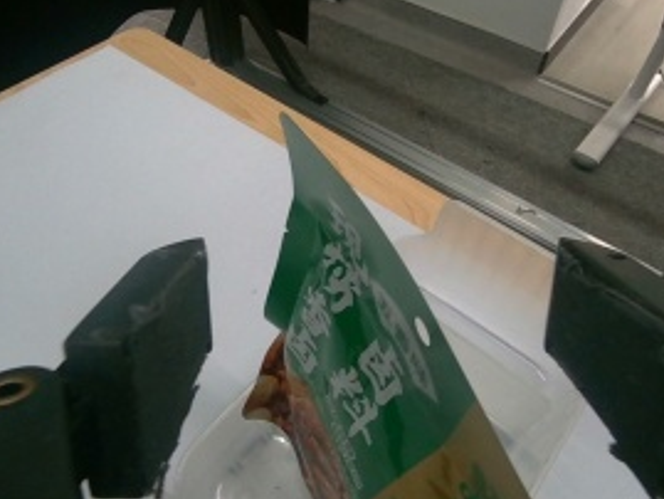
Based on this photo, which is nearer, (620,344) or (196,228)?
(620,344)

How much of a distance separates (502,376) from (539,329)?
56 mm

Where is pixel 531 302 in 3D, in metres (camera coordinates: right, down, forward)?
(0.130, 0.035, 0.349)

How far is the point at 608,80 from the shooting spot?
1.607 m

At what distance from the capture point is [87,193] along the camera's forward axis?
462 millimetres

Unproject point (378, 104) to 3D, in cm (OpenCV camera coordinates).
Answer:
(13.3, -41.0, 151.7)

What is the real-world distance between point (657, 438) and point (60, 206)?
474 millimetres

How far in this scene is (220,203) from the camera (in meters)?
0.458

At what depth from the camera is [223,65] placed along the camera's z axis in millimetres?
1609

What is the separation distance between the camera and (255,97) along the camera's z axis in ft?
1.879

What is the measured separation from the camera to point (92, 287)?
405 millimetres

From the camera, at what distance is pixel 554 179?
1.359 metres

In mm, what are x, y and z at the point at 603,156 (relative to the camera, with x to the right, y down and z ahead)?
(690, -236, 1352)

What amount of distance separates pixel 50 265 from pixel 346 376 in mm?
316

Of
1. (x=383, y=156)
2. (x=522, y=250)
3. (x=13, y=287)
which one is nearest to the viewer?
(x=522, y=250)

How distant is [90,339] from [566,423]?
0.820 ft

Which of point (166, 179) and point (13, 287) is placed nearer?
point (13, 287)

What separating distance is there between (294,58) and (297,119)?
3.914 ft

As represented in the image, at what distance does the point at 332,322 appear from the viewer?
0.656 feet

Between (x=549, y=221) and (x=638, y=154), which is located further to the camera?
(x=638, y=154)

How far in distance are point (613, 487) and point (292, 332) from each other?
24.0 centimetres

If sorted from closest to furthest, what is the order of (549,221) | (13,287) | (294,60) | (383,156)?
(13,287), (549,221), (383,156), (294,60)

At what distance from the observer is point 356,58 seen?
5.413 feet
